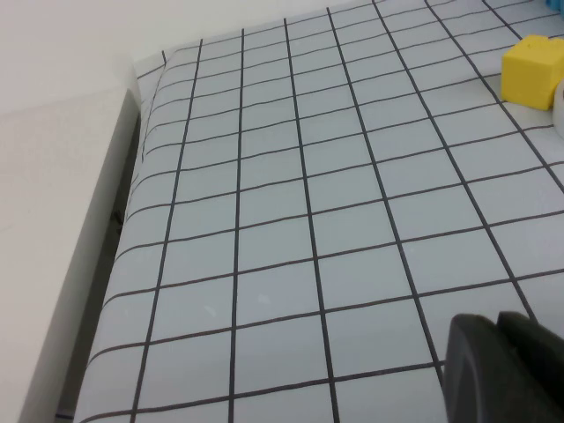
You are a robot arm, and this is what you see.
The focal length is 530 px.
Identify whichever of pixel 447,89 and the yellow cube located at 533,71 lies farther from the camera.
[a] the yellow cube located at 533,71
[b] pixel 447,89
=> b
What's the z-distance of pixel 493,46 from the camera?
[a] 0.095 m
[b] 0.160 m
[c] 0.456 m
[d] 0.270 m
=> c
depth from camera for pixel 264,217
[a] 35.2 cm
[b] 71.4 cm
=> a
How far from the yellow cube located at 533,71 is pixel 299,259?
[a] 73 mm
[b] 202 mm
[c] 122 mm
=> b
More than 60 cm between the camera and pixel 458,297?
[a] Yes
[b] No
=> b
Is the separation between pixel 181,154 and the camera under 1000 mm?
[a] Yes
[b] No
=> a
